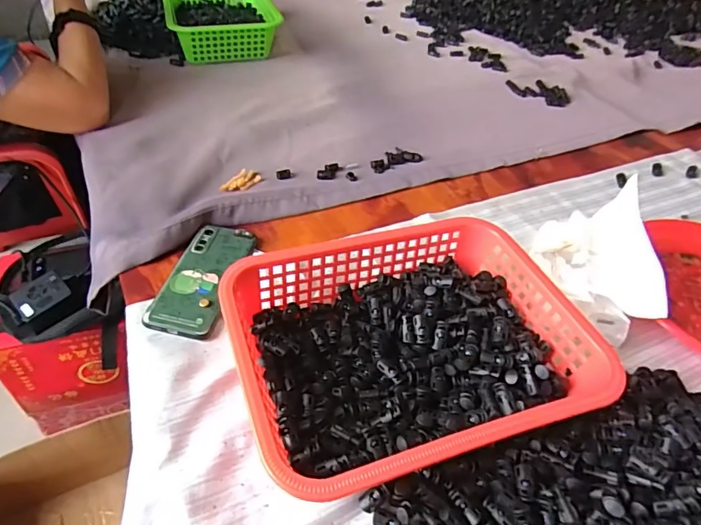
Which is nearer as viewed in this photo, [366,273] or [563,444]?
[563,444]

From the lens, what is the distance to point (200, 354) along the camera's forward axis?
0.441m

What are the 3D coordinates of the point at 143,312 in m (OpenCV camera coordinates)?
(-0.215, 0.052, 0.465)

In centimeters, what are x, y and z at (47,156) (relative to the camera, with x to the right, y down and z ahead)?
(-49.4, -17.3, 71.4)

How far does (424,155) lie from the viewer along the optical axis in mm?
717

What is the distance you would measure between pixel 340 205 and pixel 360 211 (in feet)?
0.091

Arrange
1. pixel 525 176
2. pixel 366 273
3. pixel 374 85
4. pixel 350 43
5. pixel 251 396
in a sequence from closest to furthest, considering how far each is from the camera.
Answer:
pixel 251 396 → pixel 366 273 → pixel 525 176 → pixel 374 85 → pixel 350 43

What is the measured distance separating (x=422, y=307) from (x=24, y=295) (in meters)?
0.586

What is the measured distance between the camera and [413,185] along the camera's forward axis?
671 mm

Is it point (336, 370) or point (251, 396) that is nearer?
point (251, 396)

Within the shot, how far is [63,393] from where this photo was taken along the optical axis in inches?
29.97

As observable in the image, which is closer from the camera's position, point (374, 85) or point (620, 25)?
point (374, 85)

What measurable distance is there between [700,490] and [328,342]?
29.3 cm

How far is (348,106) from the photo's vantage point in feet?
2.632

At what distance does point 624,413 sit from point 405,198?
1.148 ft

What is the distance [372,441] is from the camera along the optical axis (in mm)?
368

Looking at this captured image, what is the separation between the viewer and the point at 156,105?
760mm

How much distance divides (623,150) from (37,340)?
938 millimetres

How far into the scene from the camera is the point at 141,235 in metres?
0.515

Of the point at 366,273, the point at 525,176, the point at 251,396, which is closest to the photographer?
the point at 251,396

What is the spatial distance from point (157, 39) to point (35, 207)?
41.0cm

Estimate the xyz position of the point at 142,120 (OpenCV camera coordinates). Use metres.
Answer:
(-0.335, -0.228, 0.721)

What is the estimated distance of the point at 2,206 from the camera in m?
0.719
